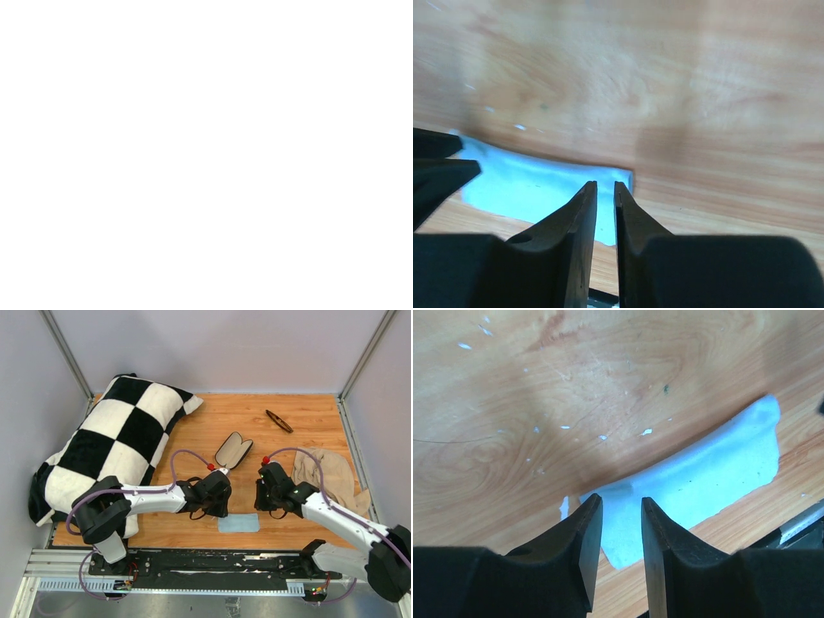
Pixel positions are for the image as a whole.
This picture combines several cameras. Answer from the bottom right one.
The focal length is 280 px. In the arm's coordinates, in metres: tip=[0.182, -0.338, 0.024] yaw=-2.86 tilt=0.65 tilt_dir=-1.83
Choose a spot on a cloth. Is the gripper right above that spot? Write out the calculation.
Cloth: at (704, 477)
Where the gripper would land: (610, 490)
Error right in the image: about 0.064 m
Error up in the image: about 0.002 m
Image right, in the arm's axes = (cos(yaw), sin(yaw)) = (cos(-2.86), sin(-2.86)) = (-0.961, -0.278)
Image up, in the arm's axes = (-sin(yaw), cos(yaw)) = (0.278, -0.961)
Move = error right * image right + error up * image up = 0.064 * (-0.961, -0.278) + 0.002 * (0.278, -0.961) = (-0.061, -0.020) m
Goal = tip + move = (0.182, -0.338) + (-0.061, -0.020) = (0.121, -0.358) m
Length of the move = sqrt((-0.061)^2 + (-0.020)^2) = 0.064 m
Lined up (within 0.02 m)? 0.064 >= 0.02, so no
